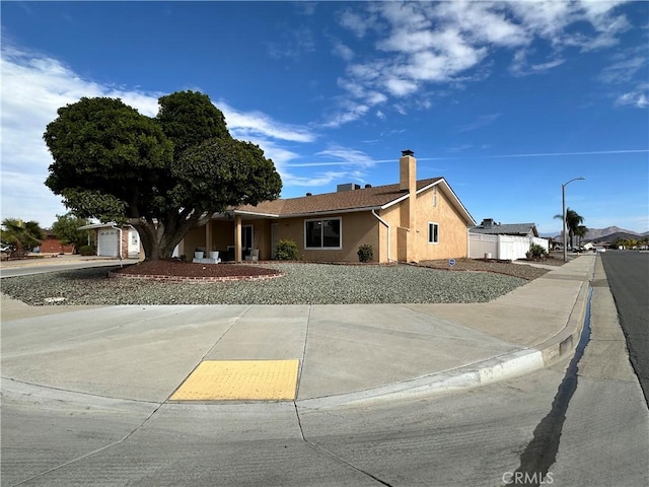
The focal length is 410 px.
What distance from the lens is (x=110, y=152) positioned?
11188 mm

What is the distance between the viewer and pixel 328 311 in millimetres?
8555

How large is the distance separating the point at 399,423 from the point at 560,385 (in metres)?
2.40

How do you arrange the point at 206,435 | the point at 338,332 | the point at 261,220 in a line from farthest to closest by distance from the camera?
1. the point at 261,220
2. the point at 338,332
3. the point at 206,435

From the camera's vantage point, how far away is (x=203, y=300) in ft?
32.0

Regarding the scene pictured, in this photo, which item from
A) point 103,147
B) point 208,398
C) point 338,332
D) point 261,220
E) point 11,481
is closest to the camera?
point 11,481

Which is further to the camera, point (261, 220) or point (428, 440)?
point (261, 220)

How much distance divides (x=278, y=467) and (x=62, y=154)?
37.7 feet

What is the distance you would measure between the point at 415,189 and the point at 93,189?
14346 millimetres

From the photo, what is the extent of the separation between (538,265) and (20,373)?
28785 mm

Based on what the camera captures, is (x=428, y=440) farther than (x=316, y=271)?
No

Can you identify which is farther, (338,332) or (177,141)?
(177,141)

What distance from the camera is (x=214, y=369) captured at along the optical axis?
16.9 feet

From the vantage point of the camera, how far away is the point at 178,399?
4324 mm

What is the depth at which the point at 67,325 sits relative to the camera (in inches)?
294

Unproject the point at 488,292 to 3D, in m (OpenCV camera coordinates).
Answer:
(4.60, 1.38, 11.58)

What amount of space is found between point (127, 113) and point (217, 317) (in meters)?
7.23

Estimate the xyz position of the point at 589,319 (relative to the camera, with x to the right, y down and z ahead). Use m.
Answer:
(6.13, 1.75, 9.53)

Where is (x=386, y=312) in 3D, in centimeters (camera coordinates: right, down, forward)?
(128, 142, 846)

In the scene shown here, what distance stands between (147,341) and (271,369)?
2.42 metres

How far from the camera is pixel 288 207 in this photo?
2397cm

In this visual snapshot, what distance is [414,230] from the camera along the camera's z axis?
68.6 feet

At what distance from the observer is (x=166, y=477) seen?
118 inches
